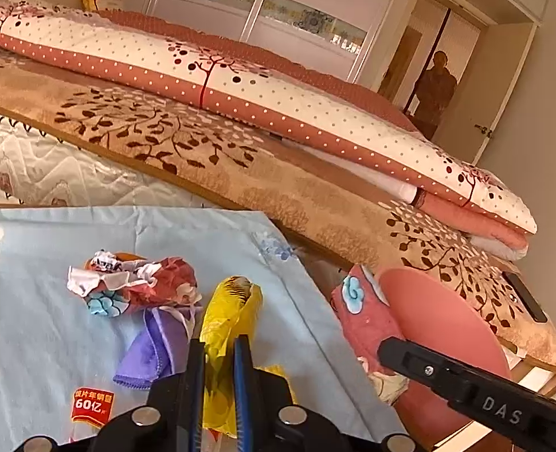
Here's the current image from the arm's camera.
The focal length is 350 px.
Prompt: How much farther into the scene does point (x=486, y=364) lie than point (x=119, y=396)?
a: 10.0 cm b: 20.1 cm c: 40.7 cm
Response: b

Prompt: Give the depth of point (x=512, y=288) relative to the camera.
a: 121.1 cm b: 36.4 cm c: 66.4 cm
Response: c

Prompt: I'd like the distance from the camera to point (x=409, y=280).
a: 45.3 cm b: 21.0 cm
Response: a

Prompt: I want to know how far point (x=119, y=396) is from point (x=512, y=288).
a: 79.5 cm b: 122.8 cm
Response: a

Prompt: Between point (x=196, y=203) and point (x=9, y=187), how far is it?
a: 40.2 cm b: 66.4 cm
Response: a

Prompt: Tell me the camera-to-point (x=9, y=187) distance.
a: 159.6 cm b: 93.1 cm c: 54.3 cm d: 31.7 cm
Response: c

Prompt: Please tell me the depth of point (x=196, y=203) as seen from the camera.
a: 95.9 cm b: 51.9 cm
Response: b

